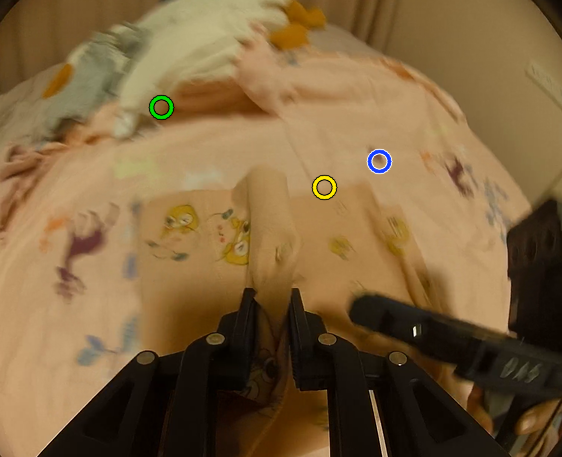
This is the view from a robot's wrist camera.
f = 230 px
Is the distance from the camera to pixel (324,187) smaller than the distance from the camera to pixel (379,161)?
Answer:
Yes
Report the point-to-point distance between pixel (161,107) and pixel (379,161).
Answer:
About 33.3 centimeters.
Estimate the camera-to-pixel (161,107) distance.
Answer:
About 27.8 centimeters.
